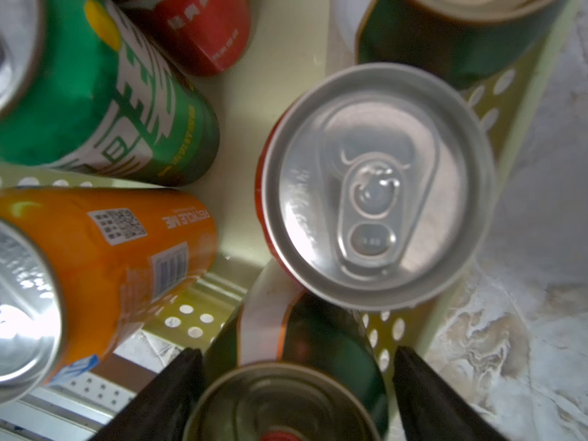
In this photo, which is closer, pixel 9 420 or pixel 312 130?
pixel 312 130

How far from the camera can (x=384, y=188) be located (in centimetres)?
5.8

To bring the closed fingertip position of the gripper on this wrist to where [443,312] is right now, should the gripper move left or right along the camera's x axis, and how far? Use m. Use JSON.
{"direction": "right", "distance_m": 0.053}

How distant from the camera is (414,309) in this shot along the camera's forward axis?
0.101 meters

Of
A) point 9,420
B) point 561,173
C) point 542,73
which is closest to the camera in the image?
point 542,73

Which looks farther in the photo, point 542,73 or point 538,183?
point 538,183

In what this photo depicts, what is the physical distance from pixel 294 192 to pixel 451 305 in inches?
6.73

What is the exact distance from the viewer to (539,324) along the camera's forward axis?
0.169 m

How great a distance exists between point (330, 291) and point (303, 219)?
18 millimetres

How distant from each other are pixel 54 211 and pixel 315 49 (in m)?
0.162

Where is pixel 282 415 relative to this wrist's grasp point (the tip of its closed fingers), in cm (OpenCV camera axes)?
(-0.6, -0.1, -2.8)

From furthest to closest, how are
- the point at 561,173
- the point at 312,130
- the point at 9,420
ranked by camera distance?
the point at 9,420 → the point at 561,173 → the point at 312,130

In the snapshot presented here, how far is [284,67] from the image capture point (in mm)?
168

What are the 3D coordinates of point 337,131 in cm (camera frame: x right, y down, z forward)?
(1.0, -2.0, 5.9)

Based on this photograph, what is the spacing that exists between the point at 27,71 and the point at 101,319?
0.067m

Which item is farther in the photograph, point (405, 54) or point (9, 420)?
point (9, 420)

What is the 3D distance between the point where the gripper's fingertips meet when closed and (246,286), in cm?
9.7

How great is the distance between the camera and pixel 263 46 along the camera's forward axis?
168 millimetres

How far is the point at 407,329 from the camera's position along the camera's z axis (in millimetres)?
102

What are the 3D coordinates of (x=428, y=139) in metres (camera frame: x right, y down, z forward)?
(0.032, -0.018, 0.057)

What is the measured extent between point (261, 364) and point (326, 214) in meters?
0.040

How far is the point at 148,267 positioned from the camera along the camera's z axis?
9.9 centimetres

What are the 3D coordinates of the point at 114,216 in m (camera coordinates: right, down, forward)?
(-0.066, -0.001, 0.092)

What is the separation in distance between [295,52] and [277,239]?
152 mm

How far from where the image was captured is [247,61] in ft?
0.555

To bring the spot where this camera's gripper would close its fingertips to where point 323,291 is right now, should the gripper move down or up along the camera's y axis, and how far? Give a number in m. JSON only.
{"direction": "up", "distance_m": 0.034}

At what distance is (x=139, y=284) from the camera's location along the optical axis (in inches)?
3.65
